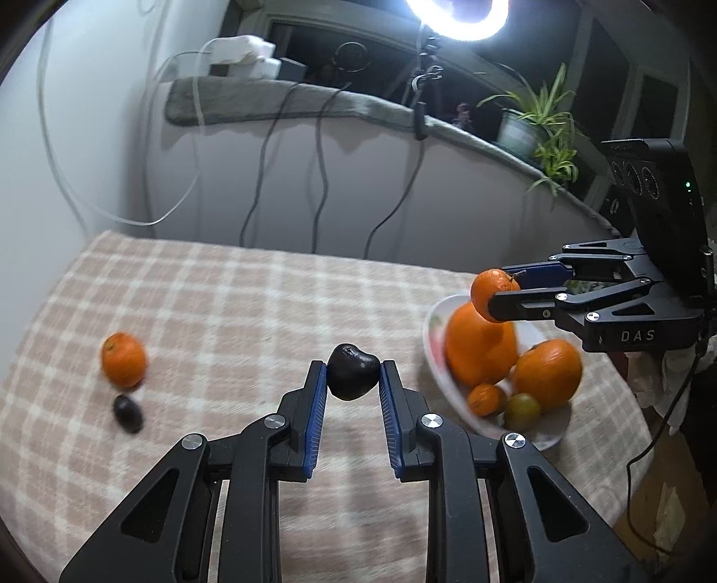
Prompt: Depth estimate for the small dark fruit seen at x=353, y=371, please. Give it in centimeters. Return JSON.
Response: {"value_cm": 11.5}

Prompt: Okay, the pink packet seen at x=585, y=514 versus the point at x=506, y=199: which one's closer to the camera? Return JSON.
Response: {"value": null}

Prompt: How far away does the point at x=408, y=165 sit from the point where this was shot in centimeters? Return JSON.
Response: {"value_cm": 43.9}

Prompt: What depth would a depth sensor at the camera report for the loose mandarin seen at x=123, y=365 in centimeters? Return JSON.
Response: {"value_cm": 13.3}

